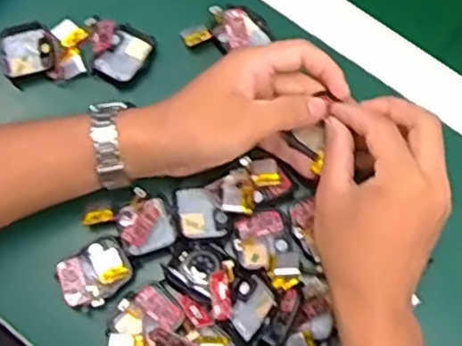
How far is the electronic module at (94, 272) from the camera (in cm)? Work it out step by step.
Endpoints: (62, 296), (128, 257)
True size: about 5.1 cm
Size in the image = sqrt((128 - 62)^2 + (296 - 257)^2) = 77 px
Focal length: about 660 px
Depth = focal length * true size / size in the image = 660 * 5.1 / 77 = 43.7 cm
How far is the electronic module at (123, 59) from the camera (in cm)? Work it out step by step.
Endpoints: (141, 32), (107, 80)
True size: about 4.4 cm
Size in the image = sqrt((141 - 107)^2 + (80 - 32)^2) = 59 px
Depth = focal length * true size / size in the image = 660 * 4.4 / 59 = 49.2 cm
